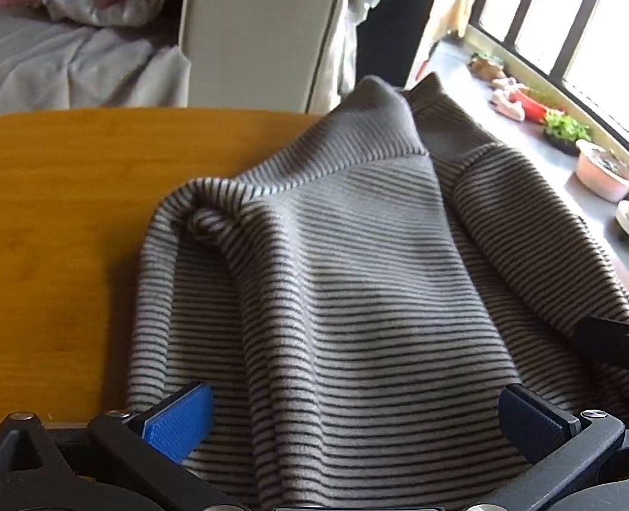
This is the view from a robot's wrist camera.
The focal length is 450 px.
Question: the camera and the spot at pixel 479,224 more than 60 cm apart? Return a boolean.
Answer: false

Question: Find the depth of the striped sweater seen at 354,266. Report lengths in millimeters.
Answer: Maybe 201 mm.

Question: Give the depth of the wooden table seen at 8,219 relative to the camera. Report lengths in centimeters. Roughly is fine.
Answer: Estimated at 22 cm.

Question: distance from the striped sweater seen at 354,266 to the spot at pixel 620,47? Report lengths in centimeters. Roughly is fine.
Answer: About 274 cm, straight-line.

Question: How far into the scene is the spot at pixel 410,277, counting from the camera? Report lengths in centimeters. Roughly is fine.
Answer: 20 cm.

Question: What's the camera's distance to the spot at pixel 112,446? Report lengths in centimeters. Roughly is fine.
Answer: Roughly 8 cm.

